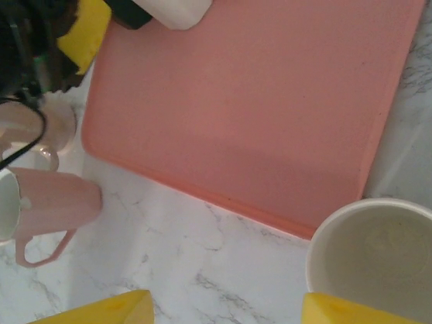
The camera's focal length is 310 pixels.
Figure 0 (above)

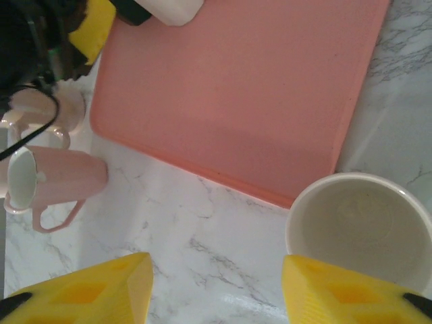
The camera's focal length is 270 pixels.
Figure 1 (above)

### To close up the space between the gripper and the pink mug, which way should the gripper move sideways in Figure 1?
left

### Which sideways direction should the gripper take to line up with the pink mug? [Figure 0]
left

